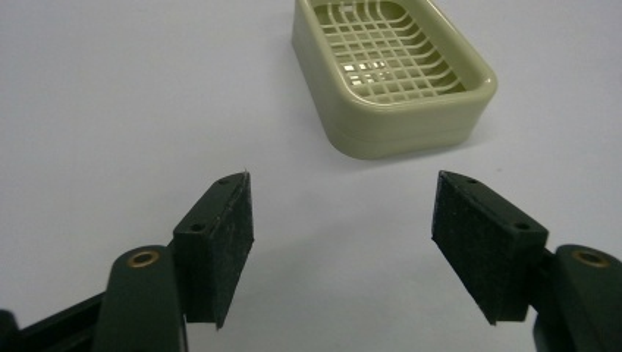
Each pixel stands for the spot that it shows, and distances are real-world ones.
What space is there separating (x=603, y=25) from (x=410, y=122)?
0.776 ft

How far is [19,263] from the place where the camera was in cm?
12.2

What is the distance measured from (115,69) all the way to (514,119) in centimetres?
23.9

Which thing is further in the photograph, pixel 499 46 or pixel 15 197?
pixel 499 46

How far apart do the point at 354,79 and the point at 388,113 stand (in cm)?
3.8

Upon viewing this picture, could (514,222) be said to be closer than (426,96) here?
Yes

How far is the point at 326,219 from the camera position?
14.2cm

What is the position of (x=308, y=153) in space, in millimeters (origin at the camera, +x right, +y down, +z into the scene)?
(-1, -12, 162)

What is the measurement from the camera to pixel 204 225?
0.231 feet

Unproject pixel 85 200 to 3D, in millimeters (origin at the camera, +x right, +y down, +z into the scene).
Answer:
(-99, 11, 139)

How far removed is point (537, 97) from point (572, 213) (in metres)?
0.085

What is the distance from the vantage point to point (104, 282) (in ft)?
0.397

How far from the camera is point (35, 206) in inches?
5.36

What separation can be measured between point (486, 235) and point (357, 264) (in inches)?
2.52

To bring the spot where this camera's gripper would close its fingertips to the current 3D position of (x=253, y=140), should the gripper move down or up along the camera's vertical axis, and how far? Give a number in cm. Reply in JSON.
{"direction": "up", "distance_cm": 2.6}

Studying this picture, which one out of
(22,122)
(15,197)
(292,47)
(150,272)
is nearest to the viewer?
(150,272)

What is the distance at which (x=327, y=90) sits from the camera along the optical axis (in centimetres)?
15.4

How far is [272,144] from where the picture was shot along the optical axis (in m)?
0.164

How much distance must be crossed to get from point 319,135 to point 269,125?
2.7cm

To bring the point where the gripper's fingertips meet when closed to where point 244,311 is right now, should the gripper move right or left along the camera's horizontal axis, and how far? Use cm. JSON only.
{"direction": "left", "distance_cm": 3.5}

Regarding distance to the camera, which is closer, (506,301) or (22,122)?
(506,301)

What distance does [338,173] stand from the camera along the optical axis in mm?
157

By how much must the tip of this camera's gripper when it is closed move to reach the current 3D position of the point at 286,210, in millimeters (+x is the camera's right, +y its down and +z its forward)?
(-21, 8, 30)

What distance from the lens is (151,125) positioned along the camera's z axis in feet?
0.542

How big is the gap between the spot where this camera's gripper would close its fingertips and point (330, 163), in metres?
0.048

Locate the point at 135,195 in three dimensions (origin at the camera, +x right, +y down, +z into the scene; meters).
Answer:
(-0.079, 0.009, 0.142)

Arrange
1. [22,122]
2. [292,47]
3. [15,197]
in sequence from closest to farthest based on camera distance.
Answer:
[15,197] → [22,122] → [292,47]
